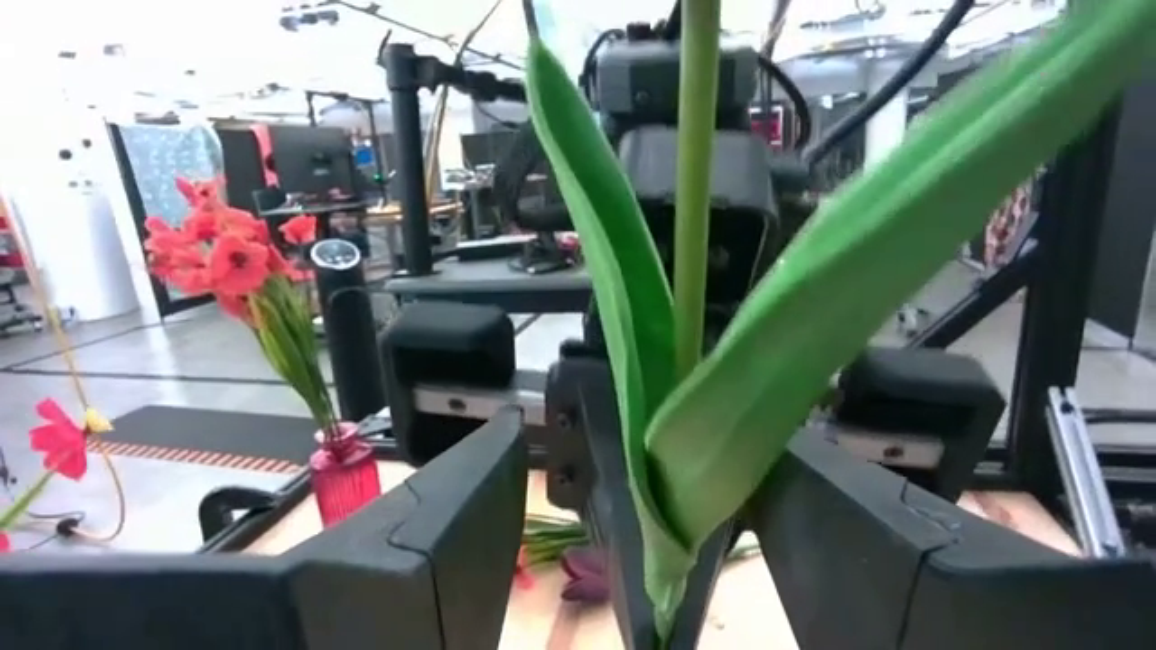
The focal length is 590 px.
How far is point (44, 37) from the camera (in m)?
4.471
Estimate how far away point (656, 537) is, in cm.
10.0
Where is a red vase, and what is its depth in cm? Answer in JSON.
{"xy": [344, 463], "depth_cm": 46.8}
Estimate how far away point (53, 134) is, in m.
4.577
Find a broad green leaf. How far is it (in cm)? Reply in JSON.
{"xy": [880, 237], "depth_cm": 5.8}
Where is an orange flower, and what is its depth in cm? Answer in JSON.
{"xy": [239, 259], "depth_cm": 35.4}
